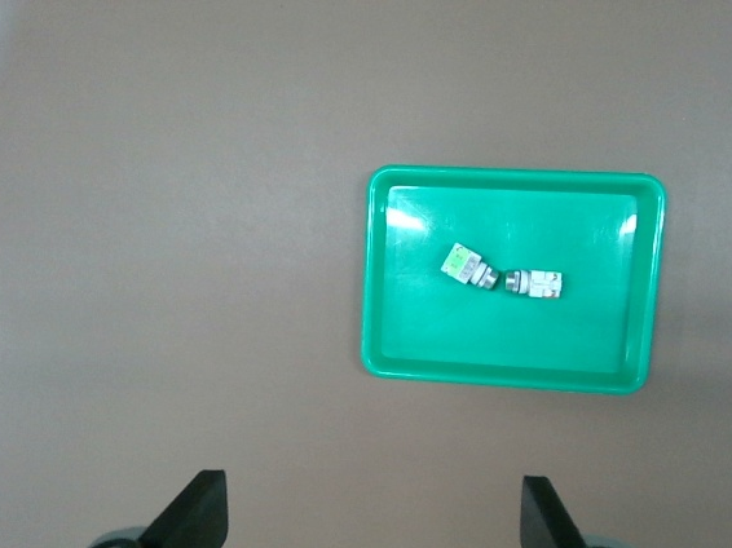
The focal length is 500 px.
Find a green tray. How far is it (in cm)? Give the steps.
Location: (590, 226)
Opposite edges: (365, 273), (656, 284)
Apparent span = √((656 - 365)² + (284 - 273)²) = 291 px
Physical span ≈ 33.6 cm
Depth = focal length · physical span / apparent span = 500 · 33.6 / 291 = 57.7 cm
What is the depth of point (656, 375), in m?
0.60
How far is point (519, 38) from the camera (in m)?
0.57
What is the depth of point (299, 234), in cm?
62.4
